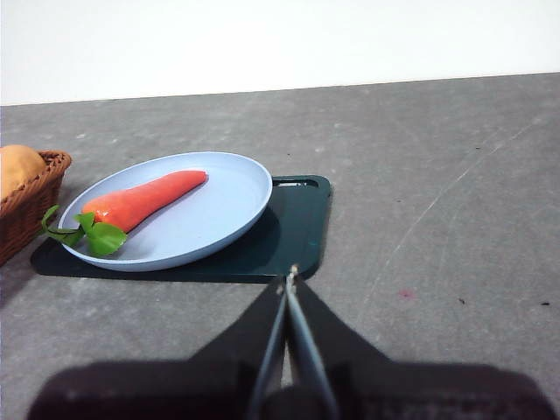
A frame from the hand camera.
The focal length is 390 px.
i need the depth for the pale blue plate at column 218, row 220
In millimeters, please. 379 millimeters
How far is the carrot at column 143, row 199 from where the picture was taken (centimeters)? 37.8 centimeters
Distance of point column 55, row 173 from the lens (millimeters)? 391 millimeters
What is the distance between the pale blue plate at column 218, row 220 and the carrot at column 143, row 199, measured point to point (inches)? 2.9 inches
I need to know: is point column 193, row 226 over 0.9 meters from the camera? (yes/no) no
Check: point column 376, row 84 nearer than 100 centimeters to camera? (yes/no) yes
